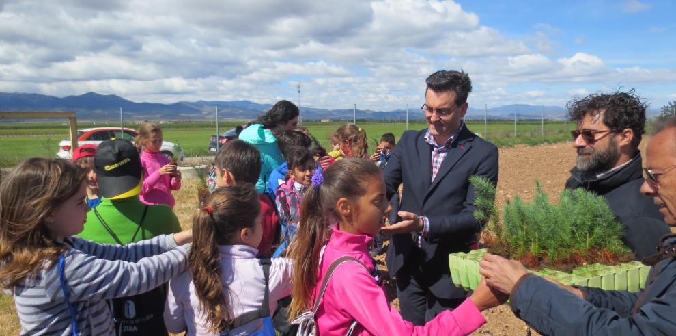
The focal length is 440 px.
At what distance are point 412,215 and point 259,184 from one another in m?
2.55

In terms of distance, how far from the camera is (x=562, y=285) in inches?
75.9

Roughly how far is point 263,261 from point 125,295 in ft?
2.13

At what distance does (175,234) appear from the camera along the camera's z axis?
2.47 m

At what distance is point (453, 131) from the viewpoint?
2916mm

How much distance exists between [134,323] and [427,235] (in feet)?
5.68

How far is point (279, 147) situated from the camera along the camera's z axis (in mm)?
5027

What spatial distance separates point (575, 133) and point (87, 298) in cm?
302

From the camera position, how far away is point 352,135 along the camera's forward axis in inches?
242

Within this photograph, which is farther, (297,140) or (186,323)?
(297,140)

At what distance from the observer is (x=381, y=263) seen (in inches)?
256

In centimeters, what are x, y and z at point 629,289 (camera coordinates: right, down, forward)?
(148, 61, 222)

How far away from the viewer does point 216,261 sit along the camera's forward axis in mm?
2092

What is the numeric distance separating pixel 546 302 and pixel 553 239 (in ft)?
3.23

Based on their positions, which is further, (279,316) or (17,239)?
(279,316)

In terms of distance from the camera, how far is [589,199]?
8.22 ft

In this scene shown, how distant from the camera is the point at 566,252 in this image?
7.90ft

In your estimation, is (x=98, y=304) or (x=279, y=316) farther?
(x=279, y=316)

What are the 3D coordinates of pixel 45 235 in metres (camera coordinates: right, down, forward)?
(-1.27, 0.29, 1.90)

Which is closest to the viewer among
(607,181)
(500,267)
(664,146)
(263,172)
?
(664,146)

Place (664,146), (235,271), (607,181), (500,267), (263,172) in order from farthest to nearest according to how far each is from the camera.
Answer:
(263,172) → (607,181) → (235,271) → (500,267) → (664,146)

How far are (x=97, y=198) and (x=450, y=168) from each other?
2770 millimetres

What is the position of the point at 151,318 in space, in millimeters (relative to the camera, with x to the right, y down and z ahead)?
(-1049, 847, 2469)
